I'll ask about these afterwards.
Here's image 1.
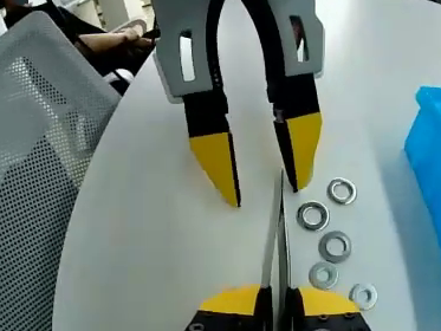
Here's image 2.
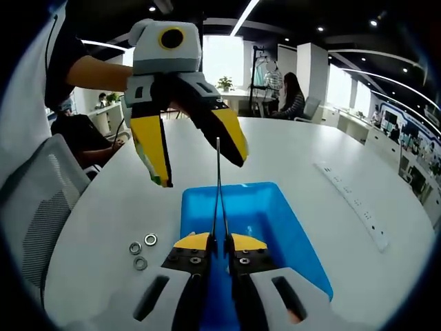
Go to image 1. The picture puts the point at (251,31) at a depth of thirty-one centimetres.
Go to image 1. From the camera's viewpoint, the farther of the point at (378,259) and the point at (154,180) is the point at (154,180).
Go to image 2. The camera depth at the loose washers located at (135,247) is fifteen centimetres.
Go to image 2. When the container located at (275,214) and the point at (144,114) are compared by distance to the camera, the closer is the point at (144,114).
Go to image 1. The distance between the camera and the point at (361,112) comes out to eighteen centimetres.
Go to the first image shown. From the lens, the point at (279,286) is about twelve centimetres away.
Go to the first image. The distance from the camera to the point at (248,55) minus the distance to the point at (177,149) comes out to seven centimetres.
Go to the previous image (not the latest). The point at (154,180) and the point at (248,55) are seventeen centimetres apart.
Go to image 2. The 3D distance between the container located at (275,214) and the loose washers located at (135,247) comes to nineteen centimetres.
